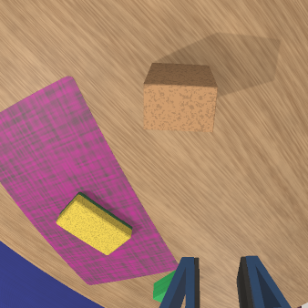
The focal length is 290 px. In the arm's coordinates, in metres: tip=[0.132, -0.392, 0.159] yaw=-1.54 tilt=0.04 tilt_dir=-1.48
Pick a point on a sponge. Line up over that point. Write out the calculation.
Sponge: at (94, 224)
Where the gripper would land: (195, 98)
Gap right in the picture ≈ -0.151 m
Gap up in the picture ≈ -0.216 m
Picture right, in the arm's axes = (cos(yaw), sin(yaw)) = (cos(-1.54), sin(-1.54)) = (0.031, -1.000)
Picture up, in the arm's axes = (-sin(yaw), cos(yaw)) = (1.000, 0.031)
Move = gap right × picture right + gap up × picture up = -0.151 × (0.031, -1.000) + (-0.216) × (1.000, 0.031) = (-0.221, 0.144) m
Target = tip + move = (0.132, -0.392) + (-0.221, 0.144) = (-0.089, -0.248) m
Length of the move = √((-0.221)² + 0.144²) = 0.264 m
Already lined up (within 0.02 m)? 0.264 ≥ 0.02, so no
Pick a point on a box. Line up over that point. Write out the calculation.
Box: at (179, 97)
Where the gripper would land: (195, 98)
Gap right in the picture ≈ -0.014 m
Gap up in the picture ≈ 0.001 m
Picture right, in the arm's axes = (cos(yaw), sin(yaw)) = (cos(-1.54), sin(-1.54)) = (0.031, -1.000)
Picture up, in the arm's axes = (-sin(yaw), cos(yaw)) = (1.000, 0.031)
Move = gap right × picture right + gap up × picture up = -0.014 × (0.031, -1.000) + 0.001 × (1.000, 0.031) = (0.001, 0.014) m
Target = tip + move = (0.132, -0.392) + (0.001, 0.014) = (0.133, -0.378) m
Length of the move = √(0.001² + 0.014²) = 0.014 m
Already lined up (within 0.02 m)? 0.014 < 0.02, so yes
